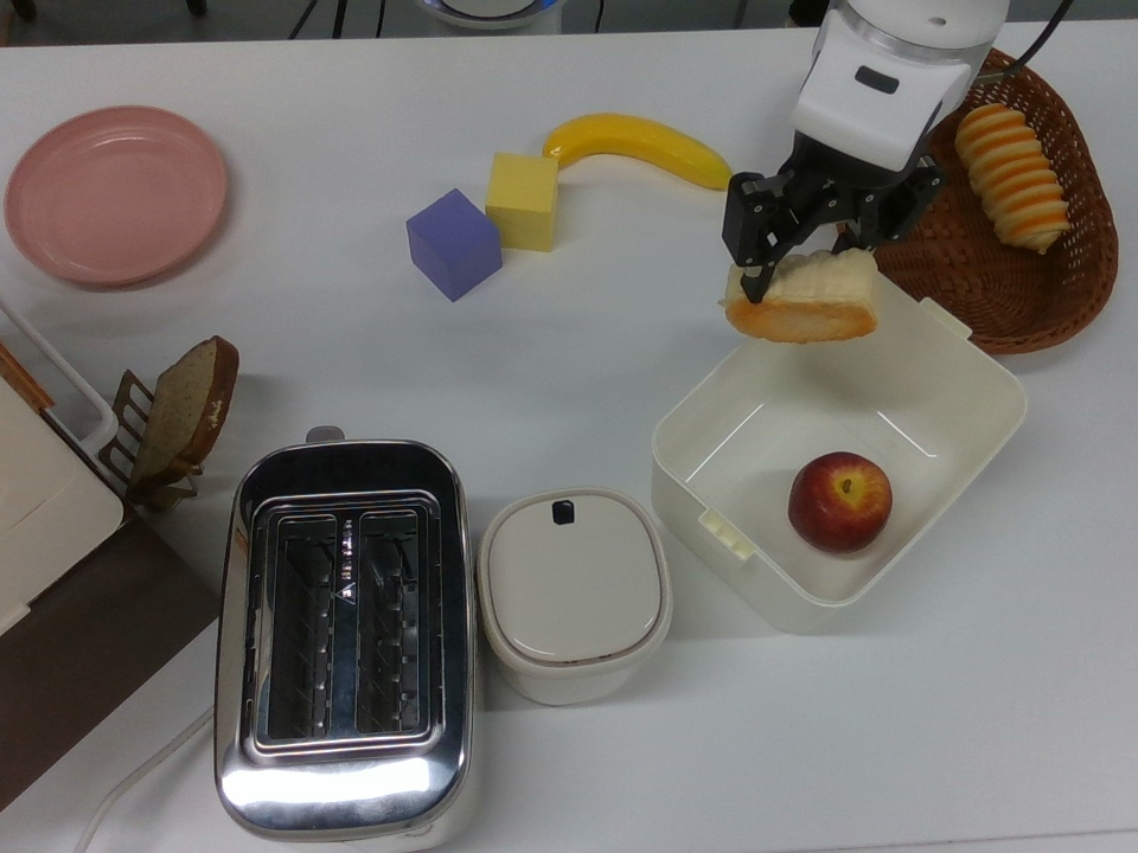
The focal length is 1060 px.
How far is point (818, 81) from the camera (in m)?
0.527
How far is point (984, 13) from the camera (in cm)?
51.6
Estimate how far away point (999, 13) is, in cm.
52.4
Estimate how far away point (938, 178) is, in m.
0.660
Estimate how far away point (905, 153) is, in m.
0.522
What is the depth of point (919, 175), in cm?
66.6
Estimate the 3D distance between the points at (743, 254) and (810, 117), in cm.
14.2
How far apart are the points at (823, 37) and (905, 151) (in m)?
0.082
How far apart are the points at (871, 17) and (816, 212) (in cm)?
13.8
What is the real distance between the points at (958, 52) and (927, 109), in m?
0.036
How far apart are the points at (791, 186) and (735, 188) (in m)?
0.033
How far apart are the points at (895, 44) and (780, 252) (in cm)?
16.9
